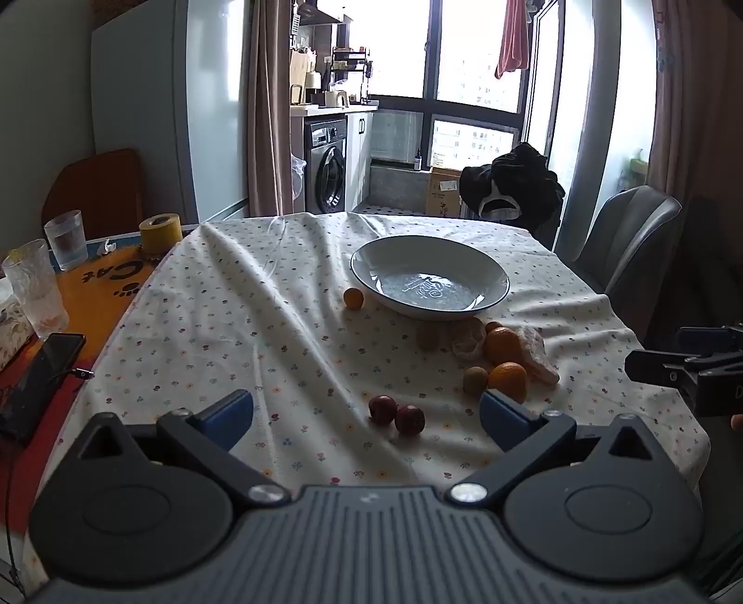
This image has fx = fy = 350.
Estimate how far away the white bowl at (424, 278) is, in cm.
45.1
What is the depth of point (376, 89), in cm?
262.4
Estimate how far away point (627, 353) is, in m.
0.374
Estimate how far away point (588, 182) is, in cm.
117.8
